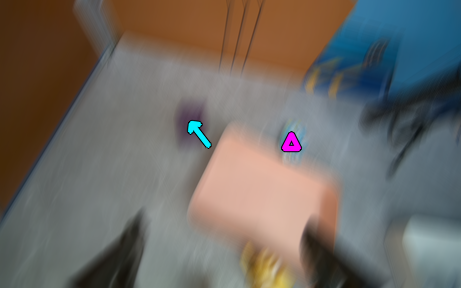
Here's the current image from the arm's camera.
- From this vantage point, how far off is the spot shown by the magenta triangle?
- From the lens, the spot shown by the magenta triangle is about 39 cm away.
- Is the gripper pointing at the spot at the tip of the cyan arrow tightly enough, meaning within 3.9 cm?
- no
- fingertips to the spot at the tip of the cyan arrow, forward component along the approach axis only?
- Along where the gripper points, the separation between its tips and the spot at the tip of the cyan arrow is 25 cm.
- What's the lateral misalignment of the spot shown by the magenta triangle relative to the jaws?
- Relative to the jaws, the side-to-side position of the spot shown by the magenta triangle is 16 cm to the right.
